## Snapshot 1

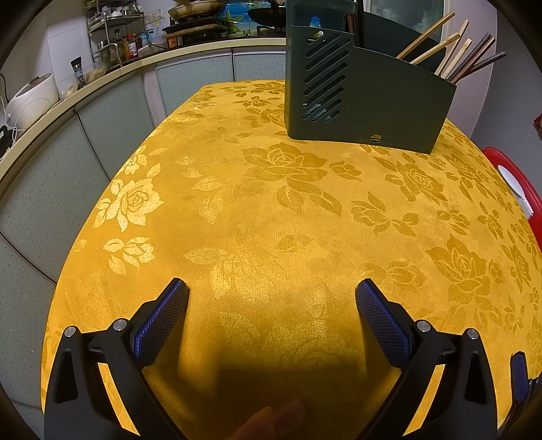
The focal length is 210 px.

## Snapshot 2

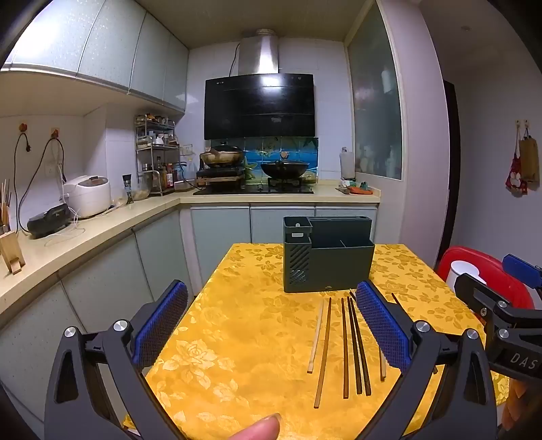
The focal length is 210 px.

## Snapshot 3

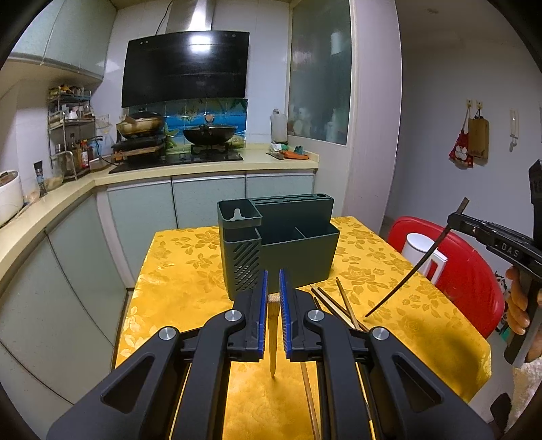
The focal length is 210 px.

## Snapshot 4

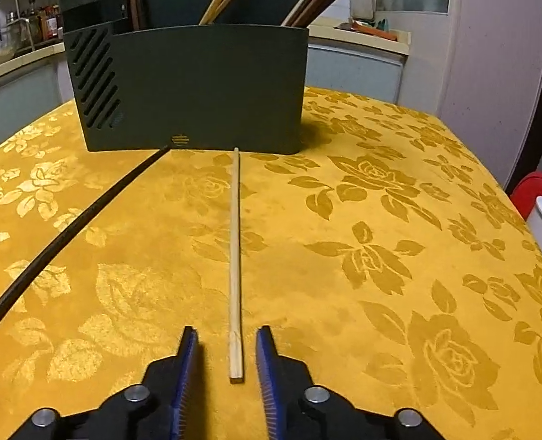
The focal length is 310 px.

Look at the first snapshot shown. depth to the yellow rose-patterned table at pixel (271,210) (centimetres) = 15.3
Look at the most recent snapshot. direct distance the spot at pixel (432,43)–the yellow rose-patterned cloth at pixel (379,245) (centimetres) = 74.4
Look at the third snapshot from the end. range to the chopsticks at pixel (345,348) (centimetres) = 29.4
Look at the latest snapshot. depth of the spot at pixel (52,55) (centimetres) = 78.7
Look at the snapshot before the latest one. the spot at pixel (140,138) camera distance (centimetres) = 90.5
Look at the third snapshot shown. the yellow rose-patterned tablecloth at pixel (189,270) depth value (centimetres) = 42.2
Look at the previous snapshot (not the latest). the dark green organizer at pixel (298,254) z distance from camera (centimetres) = 35.4
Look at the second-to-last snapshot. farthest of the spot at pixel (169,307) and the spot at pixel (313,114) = spot at pixel (313,114)
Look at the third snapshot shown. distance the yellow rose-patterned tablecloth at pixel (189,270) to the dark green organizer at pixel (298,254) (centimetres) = 23.7
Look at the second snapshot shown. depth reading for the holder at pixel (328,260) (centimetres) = 44.2
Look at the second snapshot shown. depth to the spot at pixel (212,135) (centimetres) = 145.8
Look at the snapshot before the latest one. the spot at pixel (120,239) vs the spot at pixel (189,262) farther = spot at pixel (120,239)
